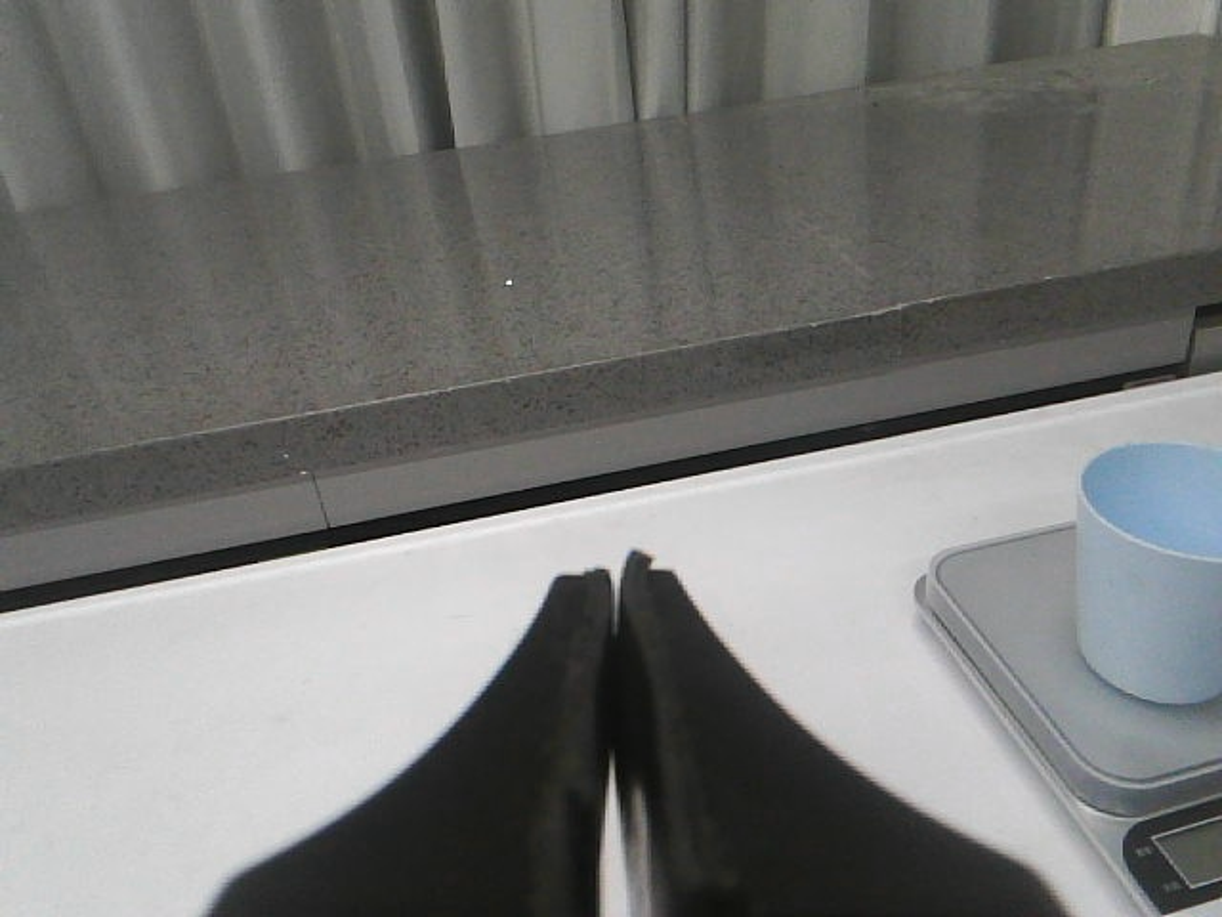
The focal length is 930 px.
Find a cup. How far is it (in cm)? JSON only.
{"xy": [1148, 495], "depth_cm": 37.9}
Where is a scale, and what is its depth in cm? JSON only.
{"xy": [1131, 765], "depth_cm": 35.0}
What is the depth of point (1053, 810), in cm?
37.5
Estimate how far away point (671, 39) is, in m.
1.07
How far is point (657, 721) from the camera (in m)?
0.08
